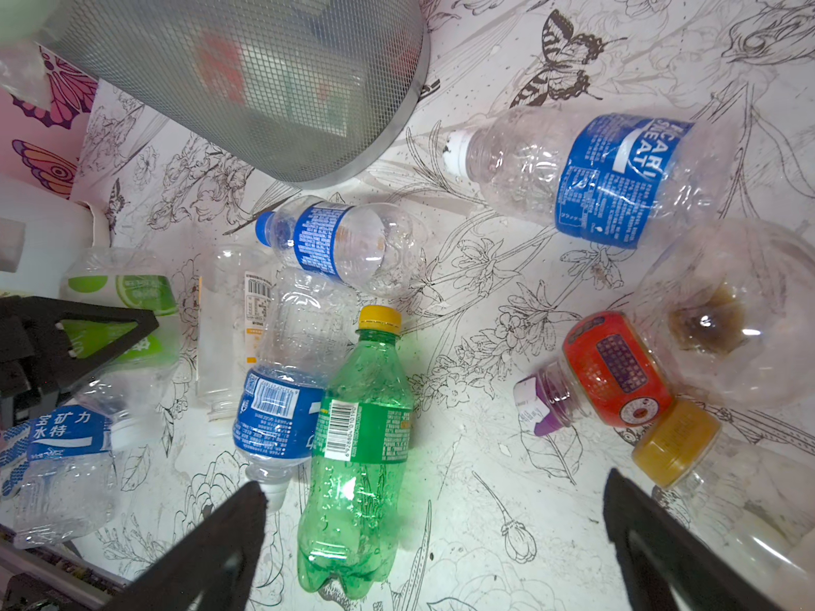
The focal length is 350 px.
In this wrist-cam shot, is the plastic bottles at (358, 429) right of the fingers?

no

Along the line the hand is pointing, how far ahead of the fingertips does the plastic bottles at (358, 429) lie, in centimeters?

9.2

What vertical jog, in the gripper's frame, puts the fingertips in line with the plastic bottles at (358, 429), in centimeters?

6.8 down

